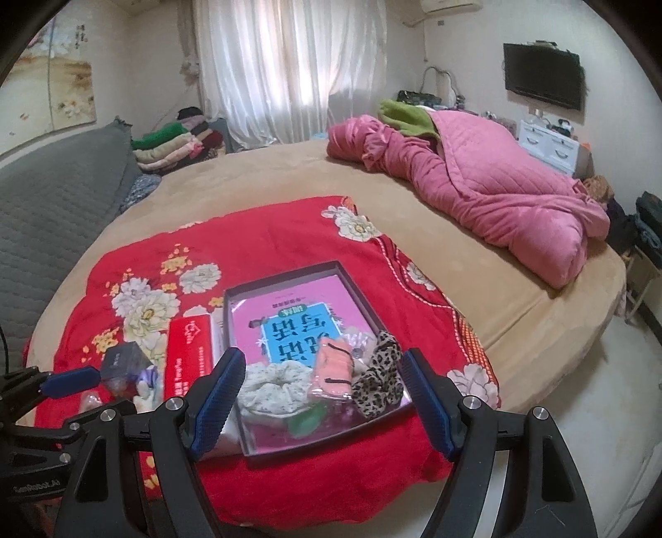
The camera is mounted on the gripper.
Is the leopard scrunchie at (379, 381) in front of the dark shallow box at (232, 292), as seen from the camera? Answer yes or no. yes
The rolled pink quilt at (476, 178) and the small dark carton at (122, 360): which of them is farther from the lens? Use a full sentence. In terms of distance to the camera, between the rolled pink quilt at (476, 178) and the small dark carton at (122, 360) the larger belongs to the rolled pink quilt.
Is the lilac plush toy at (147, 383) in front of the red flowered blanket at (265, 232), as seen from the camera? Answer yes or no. yes
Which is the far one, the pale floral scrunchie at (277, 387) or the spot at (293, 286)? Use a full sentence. As for the pale floral scrunchie at (277, 387) and the spot at (293, 286), the farther away is the spot at (293, 286).
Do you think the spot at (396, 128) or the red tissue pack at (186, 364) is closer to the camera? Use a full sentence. Comparing how far the spot at (396, 128) and the red tissue pack at (186, 364) are from the camera, the nearer is the red tissue pack at (186, 364).
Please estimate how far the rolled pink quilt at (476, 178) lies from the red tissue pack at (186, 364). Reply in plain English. Straight-line distance, the rolled pink quilt at (476, 178) to the red tissue pack at (186, 364): 80.3 cm.
